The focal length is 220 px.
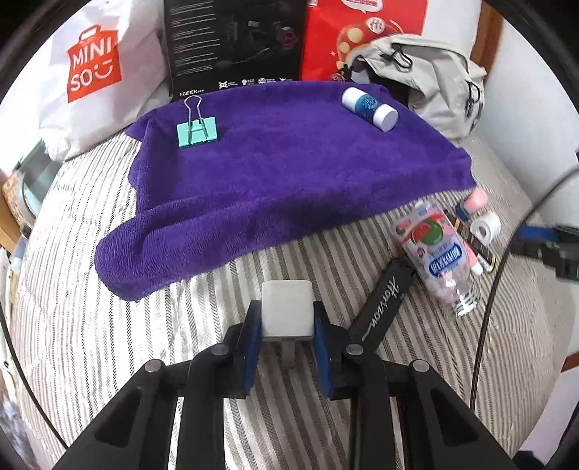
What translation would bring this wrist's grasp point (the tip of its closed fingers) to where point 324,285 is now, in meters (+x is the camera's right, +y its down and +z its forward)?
(0.024, -0.013, 0.007)

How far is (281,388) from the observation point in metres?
0.10

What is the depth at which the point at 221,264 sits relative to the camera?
0.13 m

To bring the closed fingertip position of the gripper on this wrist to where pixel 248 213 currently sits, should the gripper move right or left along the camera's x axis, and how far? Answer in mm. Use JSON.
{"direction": "left", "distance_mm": 20}

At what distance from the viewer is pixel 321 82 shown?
0.25 m

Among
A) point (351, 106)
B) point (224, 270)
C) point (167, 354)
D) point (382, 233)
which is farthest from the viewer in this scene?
point (351, 106)

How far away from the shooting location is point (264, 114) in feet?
0.78

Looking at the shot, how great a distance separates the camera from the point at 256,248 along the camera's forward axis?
0.453ft

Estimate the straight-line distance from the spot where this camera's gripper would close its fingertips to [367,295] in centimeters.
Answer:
5.3

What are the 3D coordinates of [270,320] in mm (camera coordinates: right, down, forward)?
(-7, 33, 102)

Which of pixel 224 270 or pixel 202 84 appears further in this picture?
pixel 202 84

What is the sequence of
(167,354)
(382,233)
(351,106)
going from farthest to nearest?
(351,106), (382,233), (167,354)

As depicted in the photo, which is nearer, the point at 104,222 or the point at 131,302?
the point at 131,302

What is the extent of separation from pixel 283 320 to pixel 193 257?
5.9 cm

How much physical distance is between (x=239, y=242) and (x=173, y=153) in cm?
13.7

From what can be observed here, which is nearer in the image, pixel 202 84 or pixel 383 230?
pixel 383 230

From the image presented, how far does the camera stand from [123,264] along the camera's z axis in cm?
9.5

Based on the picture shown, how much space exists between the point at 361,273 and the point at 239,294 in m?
0.08

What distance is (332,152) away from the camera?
0.664 feet

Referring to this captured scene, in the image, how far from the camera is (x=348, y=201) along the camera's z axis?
14.0cm

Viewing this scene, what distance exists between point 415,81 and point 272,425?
412 millimetres

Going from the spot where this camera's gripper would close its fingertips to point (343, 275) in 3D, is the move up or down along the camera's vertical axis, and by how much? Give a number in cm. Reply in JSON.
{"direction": "up", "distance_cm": 1.9}

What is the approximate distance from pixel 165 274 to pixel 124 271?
0.03 metres

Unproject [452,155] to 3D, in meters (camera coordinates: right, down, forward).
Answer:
(0.201, -0.116, 0.194)

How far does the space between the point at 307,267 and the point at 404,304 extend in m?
0.07

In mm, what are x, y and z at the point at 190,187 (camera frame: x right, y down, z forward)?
(-78, -52, 164)

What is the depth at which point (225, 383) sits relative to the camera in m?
0.07
